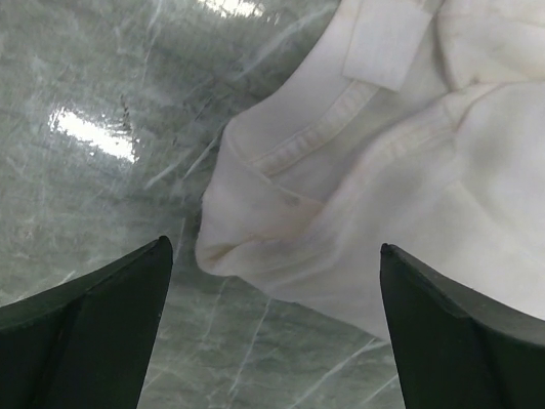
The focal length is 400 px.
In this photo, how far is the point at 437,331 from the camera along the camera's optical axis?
0.293 ft

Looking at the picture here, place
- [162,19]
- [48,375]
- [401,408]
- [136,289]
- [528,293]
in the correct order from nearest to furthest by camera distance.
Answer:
1. [48,375]
2. [136,289]
3. [162,19]
4. [528,293]
5. [401,408]

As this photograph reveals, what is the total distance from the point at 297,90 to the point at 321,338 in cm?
12.0

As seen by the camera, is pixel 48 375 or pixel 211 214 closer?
pixel 48 375

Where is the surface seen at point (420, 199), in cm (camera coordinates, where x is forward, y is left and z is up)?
(16.2, -6.1, 0.2)

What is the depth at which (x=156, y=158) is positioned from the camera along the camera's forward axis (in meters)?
0.158

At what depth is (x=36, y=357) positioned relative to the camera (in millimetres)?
74

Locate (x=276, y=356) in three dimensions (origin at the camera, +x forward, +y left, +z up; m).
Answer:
(0.199, -0.002, -0.075)

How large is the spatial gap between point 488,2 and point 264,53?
0.082 m

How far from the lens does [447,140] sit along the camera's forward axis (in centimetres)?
14.8

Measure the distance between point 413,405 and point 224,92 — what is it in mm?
121

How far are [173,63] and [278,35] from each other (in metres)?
0.039

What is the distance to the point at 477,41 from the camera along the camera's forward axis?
5.64 inches

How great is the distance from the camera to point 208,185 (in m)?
0.157

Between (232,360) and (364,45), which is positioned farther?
(232,360)

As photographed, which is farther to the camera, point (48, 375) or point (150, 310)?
point (150, 310)

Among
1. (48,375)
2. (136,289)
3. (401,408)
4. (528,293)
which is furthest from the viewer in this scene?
(401,408)

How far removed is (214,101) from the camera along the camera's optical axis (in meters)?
0.153

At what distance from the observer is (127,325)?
0.372 feet

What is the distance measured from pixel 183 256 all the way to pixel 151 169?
0.132 ft

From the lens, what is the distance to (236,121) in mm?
152

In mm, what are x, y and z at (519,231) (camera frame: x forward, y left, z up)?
(167, -107, -11)
